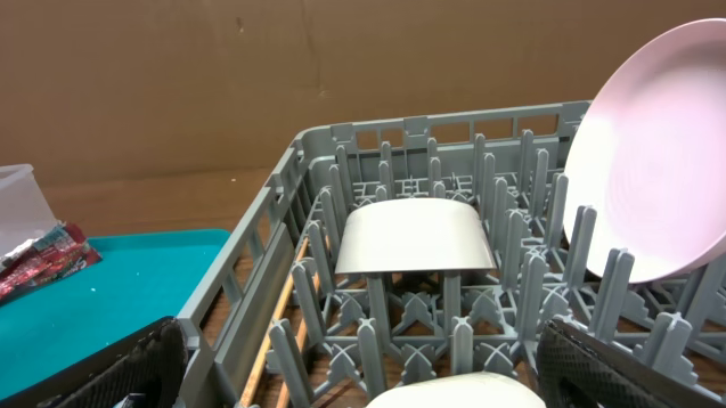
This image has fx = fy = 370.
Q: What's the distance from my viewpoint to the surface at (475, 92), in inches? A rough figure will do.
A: It's roughly 22 in from the lens.
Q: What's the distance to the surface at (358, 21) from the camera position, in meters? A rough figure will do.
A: 0.52 m.
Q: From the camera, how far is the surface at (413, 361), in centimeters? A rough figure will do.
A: It's about 25 cm away.
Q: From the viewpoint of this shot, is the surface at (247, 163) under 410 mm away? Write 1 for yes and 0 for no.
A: 0
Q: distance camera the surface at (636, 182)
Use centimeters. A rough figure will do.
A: 30 cm.
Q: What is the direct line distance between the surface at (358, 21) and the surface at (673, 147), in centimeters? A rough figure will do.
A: Roughly 40 cm in a straight line.
